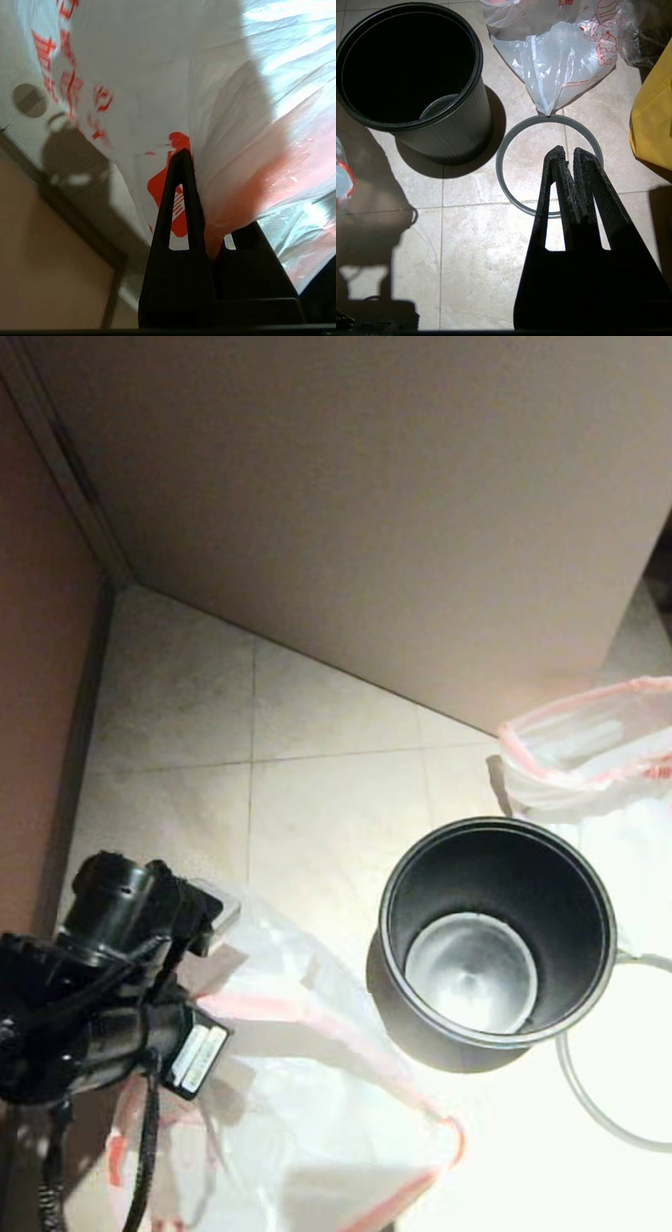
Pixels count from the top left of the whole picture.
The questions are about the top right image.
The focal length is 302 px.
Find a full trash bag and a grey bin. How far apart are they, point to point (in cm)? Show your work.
Full trash bag: pixel (557, 51), depth ≈ 73.7 cm
Grey bin: pixel (453, 125), depth ≈ 58.2 cm
Offset across the image ≈ 29.0 cm
Depth offset = 73.7 − 58.2 = 15.5 cm
Total distance = √(offset across the image² + depth offset²) = √(29.0² + 15.5²) = 32.9 cm
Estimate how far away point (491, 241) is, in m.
0.661
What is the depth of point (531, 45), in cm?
75.7
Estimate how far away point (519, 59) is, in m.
0.771
